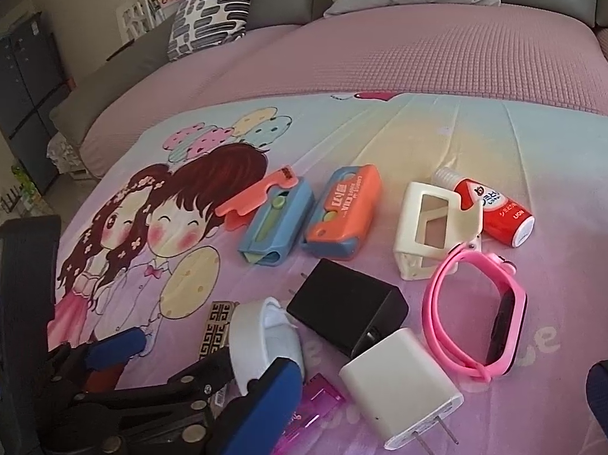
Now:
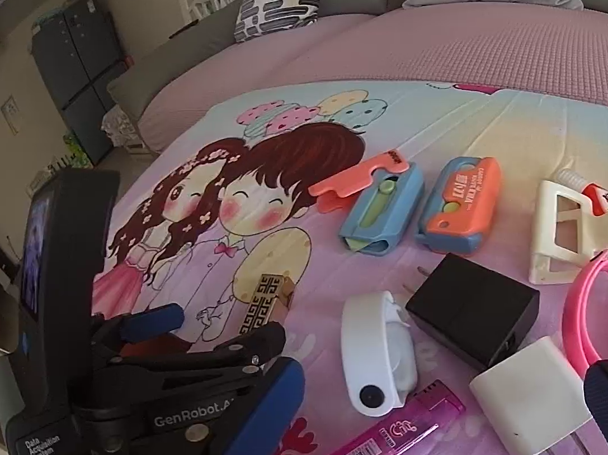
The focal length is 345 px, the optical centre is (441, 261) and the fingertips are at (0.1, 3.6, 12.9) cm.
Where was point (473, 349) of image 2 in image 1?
[340, 343]
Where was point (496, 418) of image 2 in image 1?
[361, 404]
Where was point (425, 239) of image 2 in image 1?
[308, 247]
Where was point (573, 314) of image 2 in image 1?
[426, 305]
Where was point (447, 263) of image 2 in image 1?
[320, 267]
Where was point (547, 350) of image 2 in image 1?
[404, 340]
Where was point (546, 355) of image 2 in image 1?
[403, 345]
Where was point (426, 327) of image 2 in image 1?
[306, 327]
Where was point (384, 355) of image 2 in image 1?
[263, 355]
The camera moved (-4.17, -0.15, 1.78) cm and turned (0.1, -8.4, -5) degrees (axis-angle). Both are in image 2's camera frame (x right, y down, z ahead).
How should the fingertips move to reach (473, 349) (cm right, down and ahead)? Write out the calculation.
In image 1: (340, 343)
Lens distortion: too large to triangulate
Depth ≈ 13.9 cm
Right of the camera = (x - centre x) × depth / focal length = (473 - 441) × 13.9 / 345 = 1.3 cm
Down from the camera = (y - centre y) × depth / focal length = (349 - 261) × 13.9 / 345 = 3.5 cm
Offset = (right, down, depth) - fingertips = (1.3, 3.5, 13.9) - (0.1, 3.6, 12.9) = (1.2, -0.1, 1.0) cm
Between the fingers? maybe
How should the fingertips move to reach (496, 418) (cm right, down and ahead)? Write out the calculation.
In image 1: (361, 404)
Lens distortion: too large to triangulate
Depth ≈ 12.5 cm
Right of the camera ≈ 2.2 cm
Down from the camera ≈ 6.2 cm
Offset = (right, down, depth) - fingertips = (2.2, 6.2, 12.5) - (0.1, 3.6, 12.9) = (2.1, 2.6, -0.4) cm
Between the fingers? no
